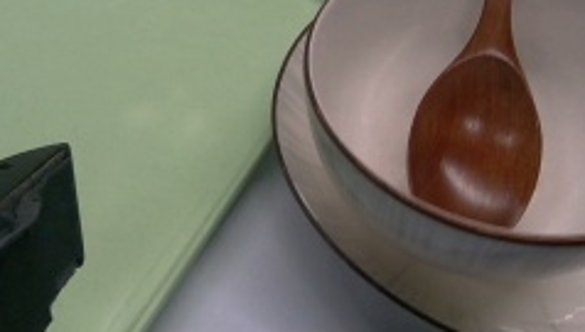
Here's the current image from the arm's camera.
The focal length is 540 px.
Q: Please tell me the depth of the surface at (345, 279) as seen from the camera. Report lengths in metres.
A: 0.198 metres
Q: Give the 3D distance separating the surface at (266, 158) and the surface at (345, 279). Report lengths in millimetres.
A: 60 millimetres
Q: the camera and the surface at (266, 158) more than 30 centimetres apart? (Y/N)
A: N
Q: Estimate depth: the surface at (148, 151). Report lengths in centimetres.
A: 22.4 centimetres
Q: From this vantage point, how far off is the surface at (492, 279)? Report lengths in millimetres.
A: 144 millimetres
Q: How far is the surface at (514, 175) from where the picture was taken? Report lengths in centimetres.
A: 16.8 centimetres
